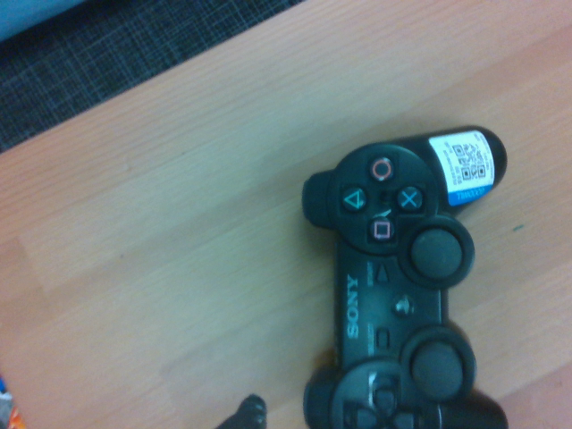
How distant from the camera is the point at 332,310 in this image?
253 millimetres

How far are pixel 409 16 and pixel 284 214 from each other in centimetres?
11.1

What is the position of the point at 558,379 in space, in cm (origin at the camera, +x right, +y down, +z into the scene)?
(12.6, 7.9, 25.5)

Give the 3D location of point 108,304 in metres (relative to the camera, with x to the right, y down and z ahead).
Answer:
(-0.083, 0.044, 0.253)

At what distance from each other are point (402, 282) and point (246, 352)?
0.08m

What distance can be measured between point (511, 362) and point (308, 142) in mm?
139

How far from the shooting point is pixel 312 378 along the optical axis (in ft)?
0.76

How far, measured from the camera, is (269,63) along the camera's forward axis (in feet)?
0.85

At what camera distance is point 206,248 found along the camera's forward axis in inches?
9.99

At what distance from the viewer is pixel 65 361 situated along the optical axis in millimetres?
252

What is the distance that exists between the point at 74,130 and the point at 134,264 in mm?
69

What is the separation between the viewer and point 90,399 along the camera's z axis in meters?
0.25

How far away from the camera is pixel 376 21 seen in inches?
10.14

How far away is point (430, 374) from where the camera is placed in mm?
205

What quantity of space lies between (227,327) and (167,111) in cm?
10.6

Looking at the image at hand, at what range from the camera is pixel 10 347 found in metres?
0.25

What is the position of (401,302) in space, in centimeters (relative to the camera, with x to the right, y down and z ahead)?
(4.5, 3.7, 21.4)

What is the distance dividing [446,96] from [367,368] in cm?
13.1
